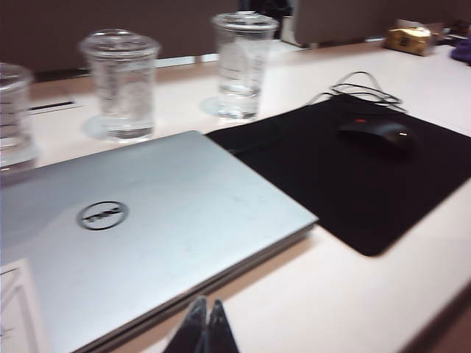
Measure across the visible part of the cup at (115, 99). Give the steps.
Real size ≈ 14.5 cm
Endpoints: (112, 139), (121, 29)
Size in the image = √((121 - 112)² + (139 - 29)²) = 110 px
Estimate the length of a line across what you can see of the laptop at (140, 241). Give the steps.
Real size ≈ 23.6 cm
Endpoints: (22, 271), (297, 203)
Size in the image = √((297 - 22)² + (271 - 203)²) = 283 px
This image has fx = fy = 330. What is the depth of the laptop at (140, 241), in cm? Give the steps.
Distance = focal length · real size / size in the image = 330 · 23.6 / 283 = 27.5 cm
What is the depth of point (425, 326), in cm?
25.1
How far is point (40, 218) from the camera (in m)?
0.293
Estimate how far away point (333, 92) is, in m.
0.687
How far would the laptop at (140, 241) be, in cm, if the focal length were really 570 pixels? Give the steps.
Distance = focal length · real size / size in the image = 570 · 23.6 / 283 = 47.5 cm
